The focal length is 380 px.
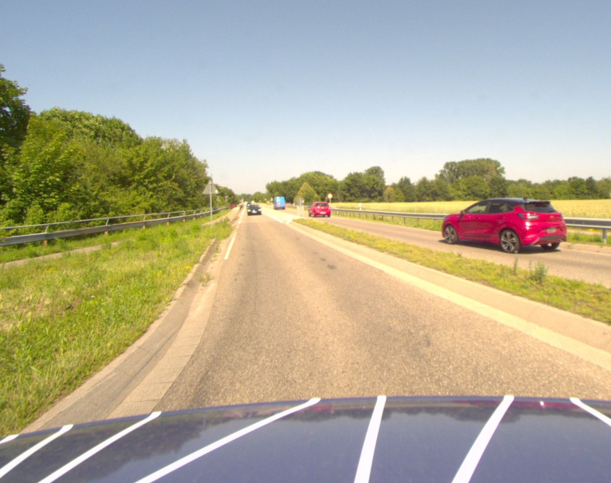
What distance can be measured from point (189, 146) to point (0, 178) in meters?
35.5

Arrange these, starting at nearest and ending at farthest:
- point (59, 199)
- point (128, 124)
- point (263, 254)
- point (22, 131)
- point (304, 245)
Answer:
point (263, 254)
point (304, 245)
point (59, 199)
point (22, 131)
point (128, 124)

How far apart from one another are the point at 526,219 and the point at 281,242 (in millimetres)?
9841

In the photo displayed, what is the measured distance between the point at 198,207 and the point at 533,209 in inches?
1581

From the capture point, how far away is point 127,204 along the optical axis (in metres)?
28.3

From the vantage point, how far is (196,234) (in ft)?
59.3

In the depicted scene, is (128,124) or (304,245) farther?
(128,124)

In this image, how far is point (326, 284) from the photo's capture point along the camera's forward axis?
7.77 m

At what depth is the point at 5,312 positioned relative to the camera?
21.5ft

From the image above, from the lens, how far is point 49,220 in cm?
1901

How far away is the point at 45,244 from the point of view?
60.5 feet

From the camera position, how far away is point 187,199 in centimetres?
3937

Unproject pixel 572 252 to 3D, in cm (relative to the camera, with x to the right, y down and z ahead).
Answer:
(652, 30, 810)

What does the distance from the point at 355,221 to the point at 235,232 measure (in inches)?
367

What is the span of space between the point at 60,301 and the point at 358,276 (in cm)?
513

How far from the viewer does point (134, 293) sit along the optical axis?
24.4 feet

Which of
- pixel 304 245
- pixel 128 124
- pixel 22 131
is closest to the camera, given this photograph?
pixel 304 245

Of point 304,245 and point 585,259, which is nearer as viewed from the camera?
point 585,259

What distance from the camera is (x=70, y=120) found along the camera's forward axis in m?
47.5

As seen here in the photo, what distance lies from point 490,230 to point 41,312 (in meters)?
9.71

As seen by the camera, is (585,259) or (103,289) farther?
(585,259)

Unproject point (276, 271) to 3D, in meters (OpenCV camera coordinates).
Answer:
(-0.57, 0.70, 9.63)

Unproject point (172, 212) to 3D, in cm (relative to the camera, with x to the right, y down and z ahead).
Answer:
(-1068, -262, 3483)
